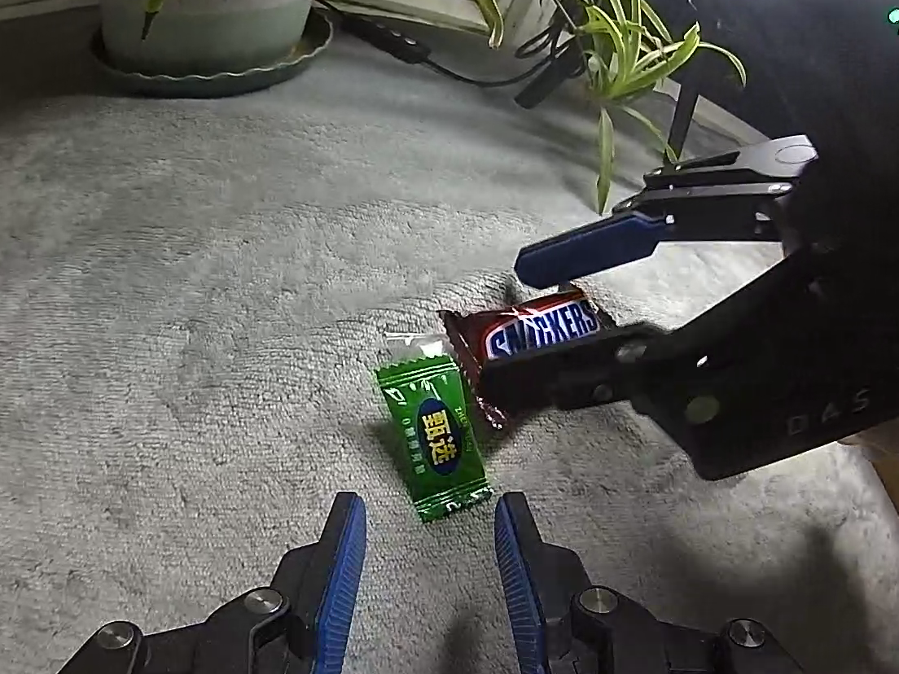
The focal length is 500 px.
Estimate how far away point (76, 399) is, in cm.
12.5
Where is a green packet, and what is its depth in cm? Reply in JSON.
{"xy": [423, 389], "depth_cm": 14.7}
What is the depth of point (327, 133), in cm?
21.9
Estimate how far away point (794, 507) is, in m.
0.20
